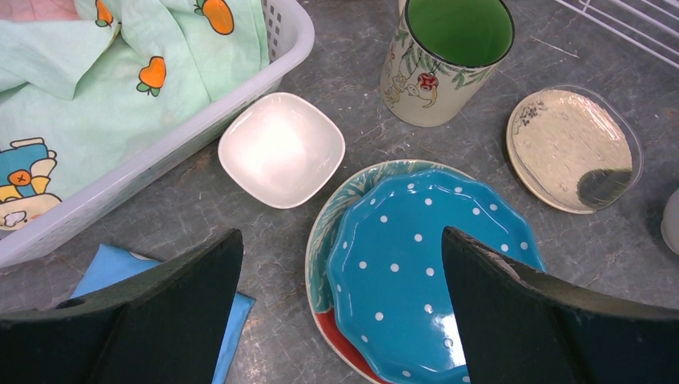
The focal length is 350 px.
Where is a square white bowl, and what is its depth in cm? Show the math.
Location: (281, 143)
Edge pixels: (244, 190), (318, 109)
Span in the image = sqrt((318 - 244)^2 + (190 - 109)^2) = 110 px
Real span ≈ 10.3 cm
Depth = focal length * real span / span in the image = 350 * 10.3 / 110 = 32.8 cm
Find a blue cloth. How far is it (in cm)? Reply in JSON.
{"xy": [116, 264], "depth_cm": 30.2}
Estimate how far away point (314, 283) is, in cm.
30.9
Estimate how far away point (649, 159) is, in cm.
41.8
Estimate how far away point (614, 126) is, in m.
0.40
